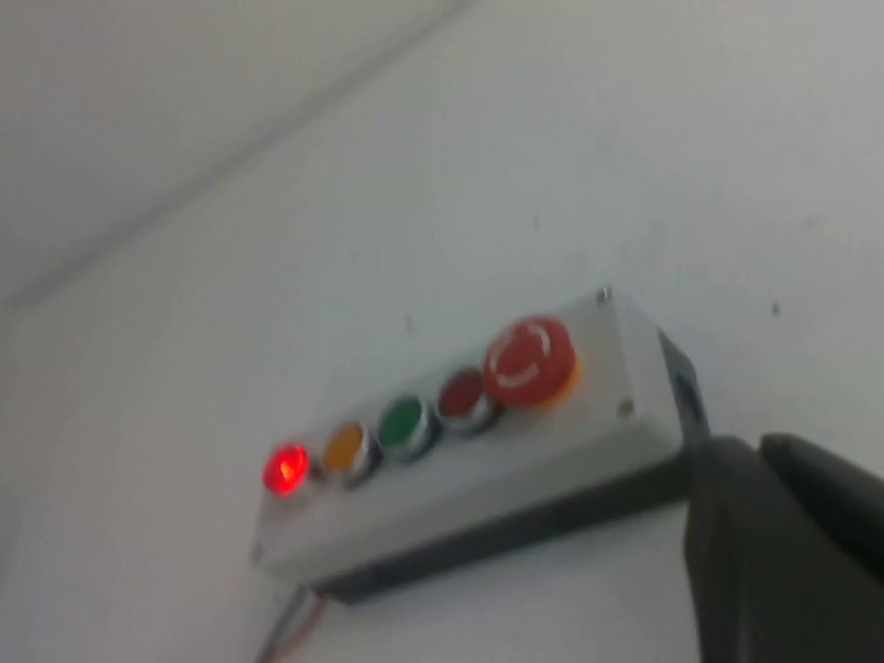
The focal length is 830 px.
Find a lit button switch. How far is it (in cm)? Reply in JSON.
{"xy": [286, 468], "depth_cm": 38.6}
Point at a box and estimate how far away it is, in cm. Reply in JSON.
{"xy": [484, 486], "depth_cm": 32.4}
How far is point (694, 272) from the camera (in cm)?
39.9
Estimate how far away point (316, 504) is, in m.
0.377
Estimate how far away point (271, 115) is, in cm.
85.2
